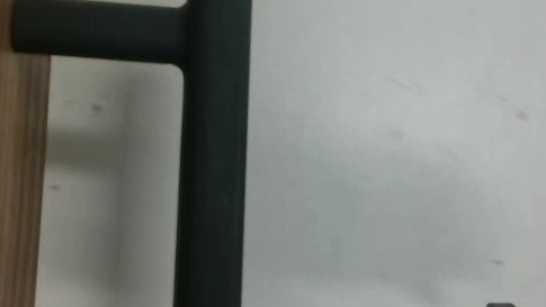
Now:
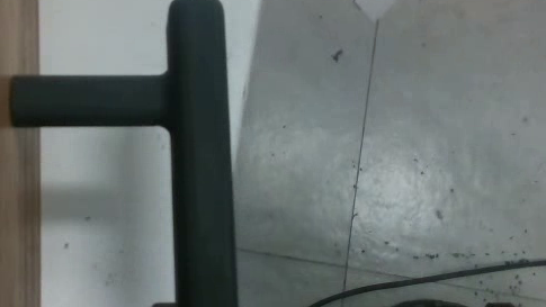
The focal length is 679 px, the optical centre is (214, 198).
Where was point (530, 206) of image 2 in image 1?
out of view
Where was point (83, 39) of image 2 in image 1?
out of view
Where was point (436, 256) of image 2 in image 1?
out of view
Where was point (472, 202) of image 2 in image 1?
out of view
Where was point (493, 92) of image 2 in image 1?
out of view
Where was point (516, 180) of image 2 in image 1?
out of view
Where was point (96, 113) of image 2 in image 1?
moved
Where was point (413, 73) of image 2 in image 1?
out of view
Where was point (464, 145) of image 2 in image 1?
out of view
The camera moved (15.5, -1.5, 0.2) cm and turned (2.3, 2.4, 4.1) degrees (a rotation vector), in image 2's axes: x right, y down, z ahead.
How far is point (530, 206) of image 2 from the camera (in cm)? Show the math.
Same point in image 1: out of view, so can't triangulate
Depth ≈ 84.8 cm
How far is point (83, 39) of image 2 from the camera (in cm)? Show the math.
Same point in image 1: out of view, so can't triangulate
Depth ≈ 25.5 cm
